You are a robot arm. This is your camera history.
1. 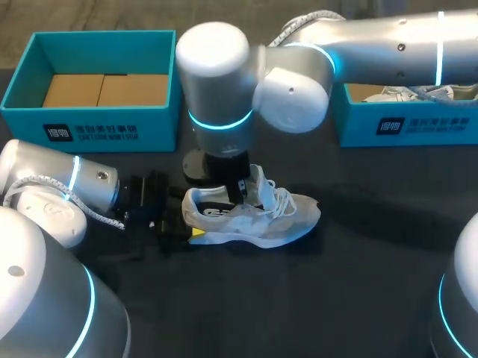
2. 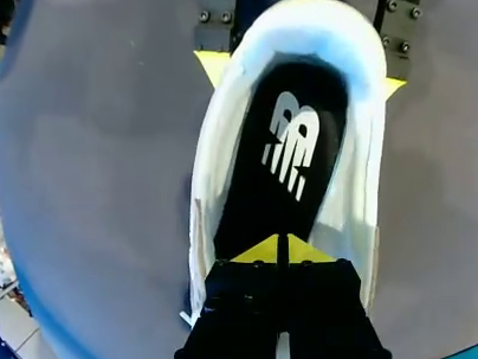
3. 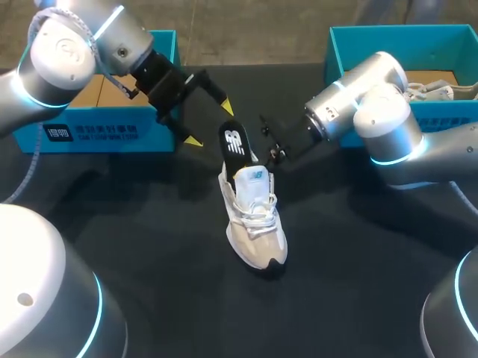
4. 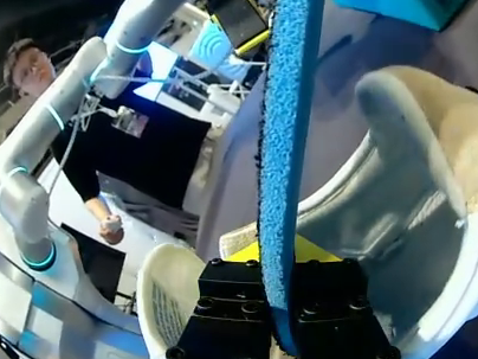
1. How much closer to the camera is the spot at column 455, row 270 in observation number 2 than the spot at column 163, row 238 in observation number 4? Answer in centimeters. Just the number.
299.1
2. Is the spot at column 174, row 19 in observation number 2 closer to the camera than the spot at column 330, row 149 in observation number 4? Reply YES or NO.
YES
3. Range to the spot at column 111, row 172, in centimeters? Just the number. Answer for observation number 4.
85.4
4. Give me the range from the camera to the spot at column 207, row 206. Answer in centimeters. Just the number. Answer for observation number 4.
70.5
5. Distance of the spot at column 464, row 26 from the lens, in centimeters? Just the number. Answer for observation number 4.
12.3
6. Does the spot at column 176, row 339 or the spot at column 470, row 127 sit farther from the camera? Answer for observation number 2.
spot at column 176, row 339
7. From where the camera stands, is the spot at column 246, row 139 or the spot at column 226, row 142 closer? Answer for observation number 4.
spot at column 246, row 139
